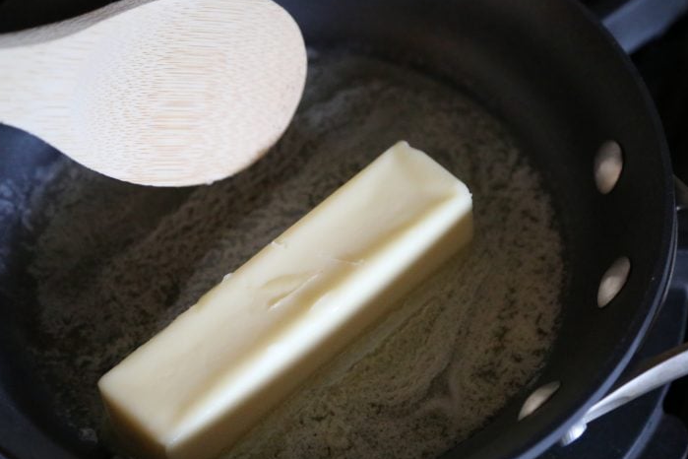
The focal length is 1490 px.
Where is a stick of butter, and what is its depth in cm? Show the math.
Location: (285, 310)
Opposite edges: (122, 447), (455, 177)
Apparent span = √((455 − 122)² + (447 − 177)²) = 429 px
True span ≈ 10.7 cm
Depth = focal length × true span / apparent span = 1490 × 10.7 / 429 = 37.2 cm
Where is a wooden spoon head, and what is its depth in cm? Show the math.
Location: (183, 85)
Opposite edges: (43, 135), (303, 42)
Apparent span = √((303 − 43)² + (135 − 42)²) = 276 px
True span ≈ 7.4 cm
Depth = focal length × true span / apparent span = 1490 × 7.4 / 276 = 39.9 cm
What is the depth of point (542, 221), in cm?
40.9
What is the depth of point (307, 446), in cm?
37.3
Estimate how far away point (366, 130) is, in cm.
43.6
